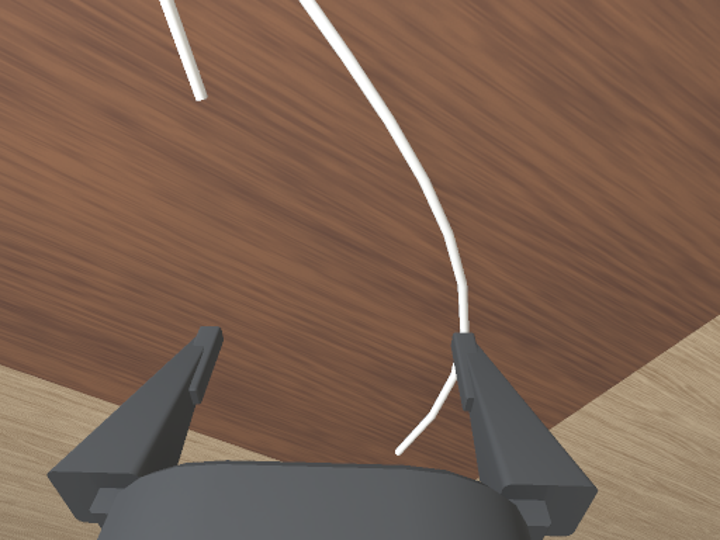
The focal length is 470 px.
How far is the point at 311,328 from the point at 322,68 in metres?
0.15

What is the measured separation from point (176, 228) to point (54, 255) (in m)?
0.07

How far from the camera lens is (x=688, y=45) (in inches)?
7.22

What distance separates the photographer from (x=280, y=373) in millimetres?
312

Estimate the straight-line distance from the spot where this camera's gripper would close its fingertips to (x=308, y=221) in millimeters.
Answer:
96

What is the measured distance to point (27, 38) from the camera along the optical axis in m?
0.19

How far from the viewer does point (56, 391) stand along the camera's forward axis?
136.8 cm

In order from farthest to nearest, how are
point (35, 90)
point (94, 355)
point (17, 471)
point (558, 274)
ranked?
point (17, 471)
point (94, 355)
point (558, 274)
point (35, 90)

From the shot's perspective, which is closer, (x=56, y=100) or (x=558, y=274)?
(x=56, y=100)

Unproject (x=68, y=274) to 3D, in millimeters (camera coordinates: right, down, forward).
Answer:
(-166, 3, 268)

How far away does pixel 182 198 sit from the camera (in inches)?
9.25

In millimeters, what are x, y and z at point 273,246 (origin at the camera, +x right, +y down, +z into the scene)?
(-46, -12, 250)

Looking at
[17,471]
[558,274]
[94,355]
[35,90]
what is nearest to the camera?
[35,90]

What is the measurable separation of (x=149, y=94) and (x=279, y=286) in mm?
115

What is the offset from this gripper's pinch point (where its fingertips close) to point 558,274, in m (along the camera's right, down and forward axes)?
(0.114, -0.019, 0.096)

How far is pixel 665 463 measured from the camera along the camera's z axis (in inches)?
57.21

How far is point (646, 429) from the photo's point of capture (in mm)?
1355

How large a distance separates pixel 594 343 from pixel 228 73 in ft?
0.81

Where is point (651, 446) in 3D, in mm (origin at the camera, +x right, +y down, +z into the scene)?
(866, 524, 1403)

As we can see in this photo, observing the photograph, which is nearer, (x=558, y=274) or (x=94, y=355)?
(x=558, y=274)

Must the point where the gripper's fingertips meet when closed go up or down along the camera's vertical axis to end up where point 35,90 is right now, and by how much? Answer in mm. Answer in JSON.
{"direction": "up", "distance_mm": 100}

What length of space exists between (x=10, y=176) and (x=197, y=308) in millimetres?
113

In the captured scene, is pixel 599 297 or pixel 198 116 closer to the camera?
pixel 198 116

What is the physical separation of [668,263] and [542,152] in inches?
3.89

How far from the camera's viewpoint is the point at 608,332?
0.909ft

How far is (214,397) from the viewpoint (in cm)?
33.1

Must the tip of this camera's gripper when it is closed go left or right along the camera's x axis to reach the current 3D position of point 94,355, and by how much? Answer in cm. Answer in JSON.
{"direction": "left", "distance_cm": 16.6}
